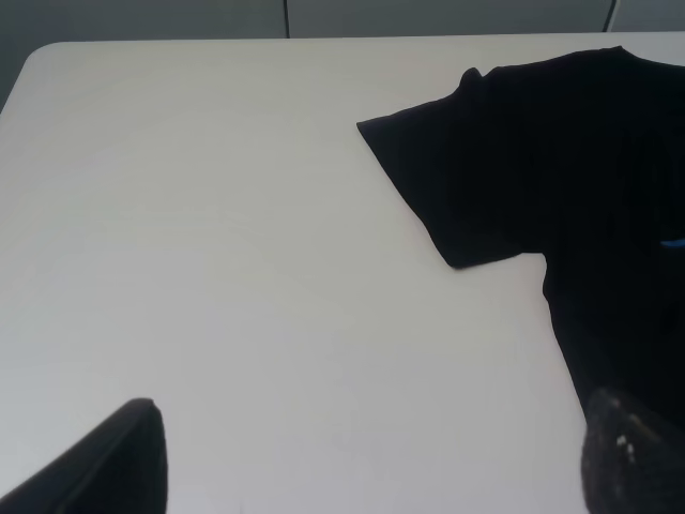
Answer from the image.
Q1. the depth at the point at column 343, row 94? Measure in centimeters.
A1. 60.6 centimeters.

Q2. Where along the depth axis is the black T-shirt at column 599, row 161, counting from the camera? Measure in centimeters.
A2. 51.4 centimeters.

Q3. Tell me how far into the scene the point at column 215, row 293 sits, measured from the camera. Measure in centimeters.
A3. 45.5 centimeters.

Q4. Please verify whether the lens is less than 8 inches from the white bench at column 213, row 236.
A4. No.

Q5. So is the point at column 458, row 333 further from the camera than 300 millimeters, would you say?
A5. Yes.

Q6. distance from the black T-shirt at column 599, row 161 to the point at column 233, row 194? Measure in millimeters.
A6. 289 millimeters.

